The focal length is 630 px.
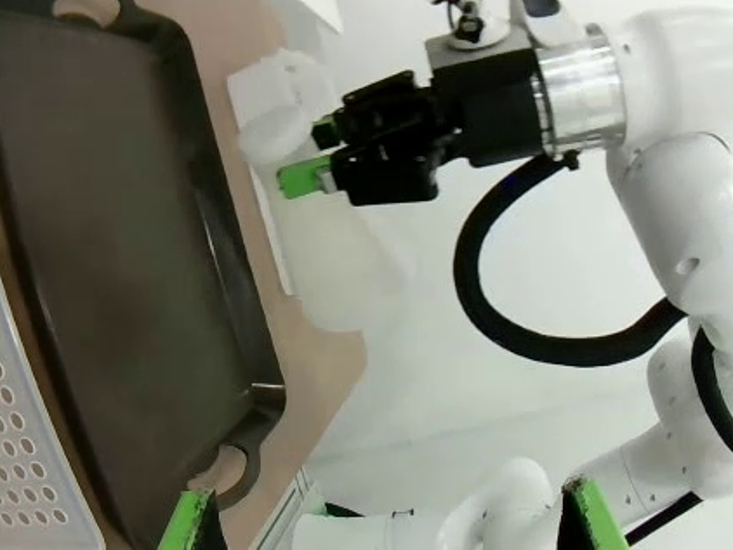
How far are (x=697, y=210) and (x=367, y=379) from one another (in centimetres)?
157.2

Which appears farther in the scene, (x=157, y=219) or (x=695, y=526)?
(x=695, y=526)

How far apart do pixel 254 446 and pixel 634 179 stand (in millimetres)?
372

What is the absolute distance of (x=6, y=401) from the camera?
235mm

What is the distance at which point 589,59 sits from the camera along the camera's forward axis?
36.8 centimetres

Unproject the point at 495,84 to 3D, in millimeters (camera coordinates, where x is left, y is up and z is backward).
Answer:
(-80, 119, -373)

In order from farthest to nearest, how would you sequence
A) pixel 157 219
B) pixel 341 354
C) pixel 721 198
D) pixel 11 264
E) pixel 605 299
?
pixel 605 299, pixel 341 354, pixel 157 219, pixel 721 198, pixel 11 264

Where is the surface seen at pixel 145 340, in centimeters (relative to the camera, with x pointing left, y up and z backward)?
(16.1, -4.7, -43.8)

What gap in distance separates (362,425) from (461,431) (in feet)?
1.02

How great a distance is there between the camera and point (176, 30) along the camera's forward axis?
0.54 m

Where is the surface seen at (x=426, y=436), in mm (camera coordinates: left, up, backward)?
(-188, -504, -1920)

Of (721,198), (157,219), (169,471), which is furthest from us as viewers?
(157,219)

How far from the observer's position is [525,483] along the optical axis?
2.785 ft

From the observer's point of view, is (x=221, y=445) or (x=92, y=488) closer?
(x=92, y=488)

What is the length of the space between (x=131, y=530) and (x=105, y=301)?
0.15m

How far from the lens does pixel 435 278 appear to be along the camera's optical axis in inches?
70.17

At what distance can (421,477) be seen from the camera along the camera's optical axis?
1961 millimetres

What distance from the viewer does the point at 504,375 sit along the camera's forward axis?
184.1 centimetres

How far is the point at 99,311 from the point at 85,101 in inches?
6.27

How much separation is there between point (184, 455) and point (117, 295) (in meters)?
0.13

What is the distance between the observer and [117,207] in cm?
44.2

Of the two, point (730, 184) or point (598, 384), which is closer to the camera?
point (730, 184)

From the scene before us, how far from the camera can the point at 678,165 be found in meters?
0.38
